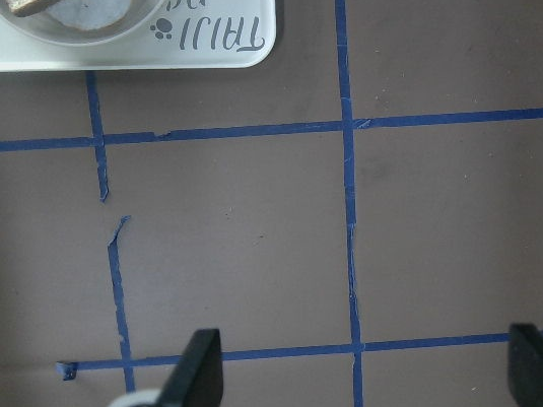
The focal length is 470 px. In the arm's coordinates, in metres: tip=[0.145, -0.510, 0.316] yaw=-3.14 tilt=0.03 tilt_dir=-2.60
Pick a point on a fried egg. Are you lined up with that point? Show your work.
Fried egg: pixel (99, 3)
Going straight down, the gripper lands at: (330, 194)
Offset right in the picture ≈ -0.212 m
Offset up in the picture ≈ 0.186 m
Picture right, in the arm's axes = (cos(yaw), sin(yaw)) = (cos(-3.14), sin(-3.14)) = (-1.000, -0.002)
Picture up, in the arm's axes = (-sin(yaw), cos(yaw)) = (0.002, -1.000)
Move = offset right * picture right + offset up * picture up = -0.212 * (-1.000, -0.002) + 0.186 * (0.002, -1.000) = (0.212, -0.186) m
New position = tip + move = (0.145, -0.510) + (0.212, -0.186) = (0.357, -0.696) m
Length of the move = sqrt(0.212^2 + (-0.186)^2) = 0.282 m
Lined up (within 0.02 m)? 0.282 >= 0.02, so no
